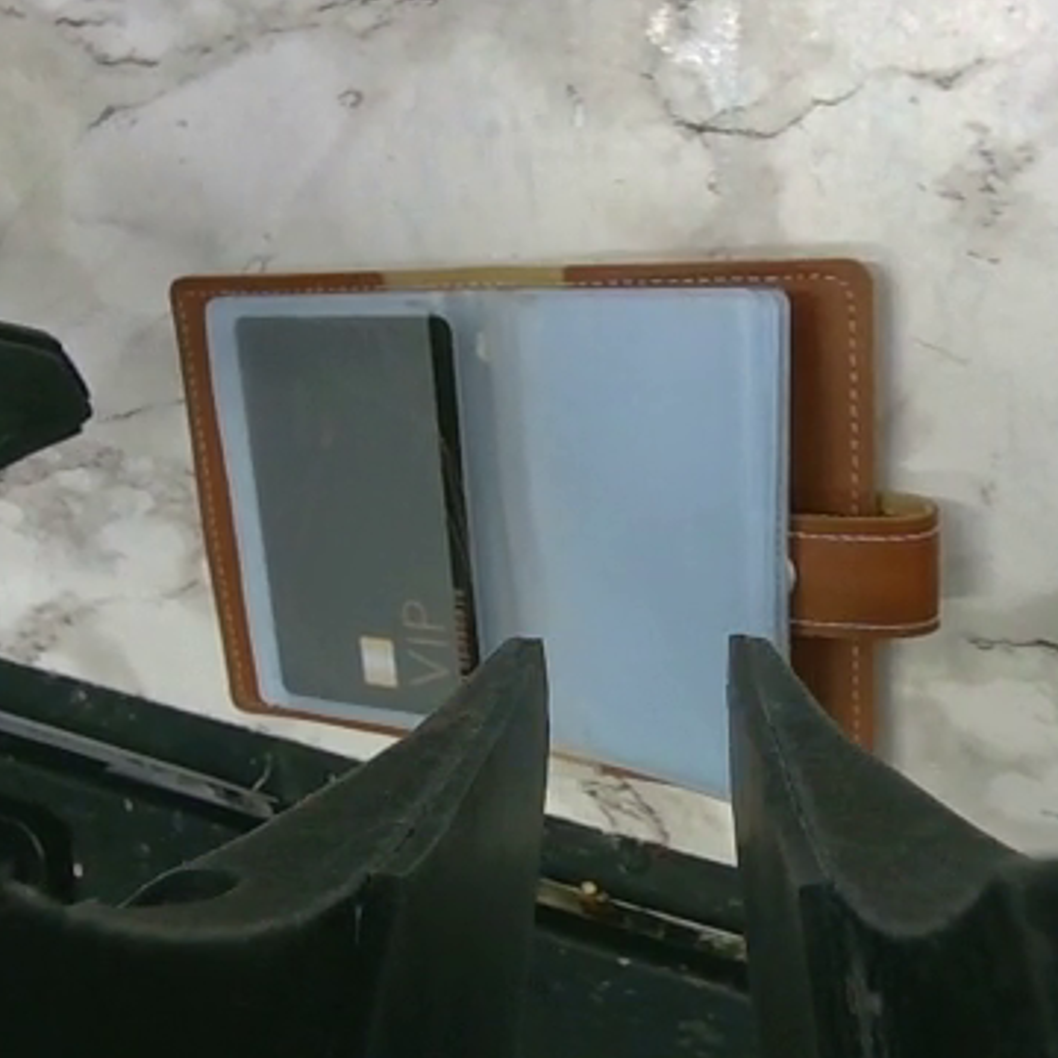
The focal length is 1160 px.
Q1. What is the longest measurement of the grey credit card?
A1. About 8.4 centimeters

Q2. Which one is more distant from the lens: the grey credit card or the card holder at x=859, y=545?
A2. The grey credit card

